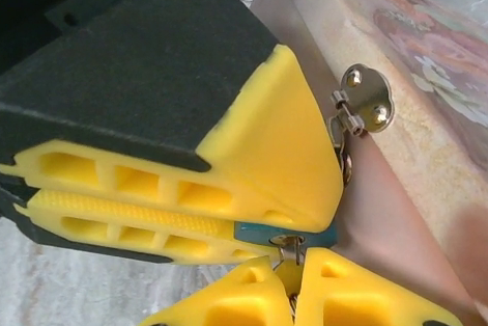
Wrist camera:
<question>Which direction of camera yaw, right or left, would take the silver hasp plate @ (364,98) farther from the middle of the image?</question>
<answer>Left.</answer>
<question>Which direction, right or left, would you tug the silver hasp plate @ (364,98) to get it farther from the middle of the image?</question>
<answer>Right.</answer>
